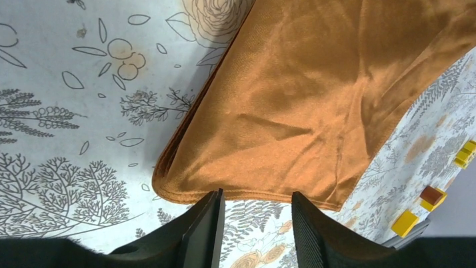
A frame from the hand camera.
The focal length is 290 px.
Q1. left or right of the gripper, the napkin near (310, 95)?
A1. right

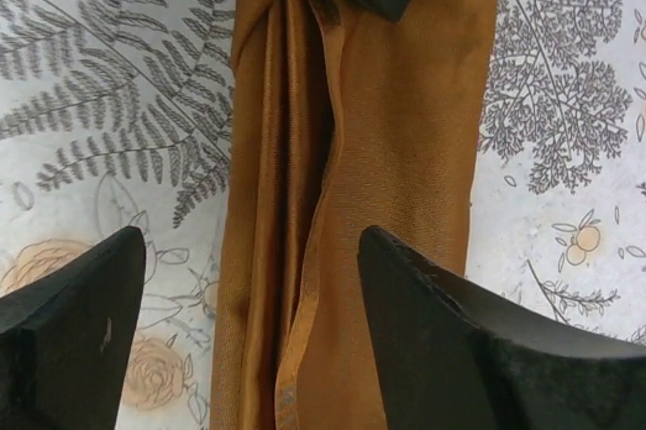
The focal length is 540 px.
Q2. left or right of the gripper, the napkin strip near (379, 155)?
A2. right

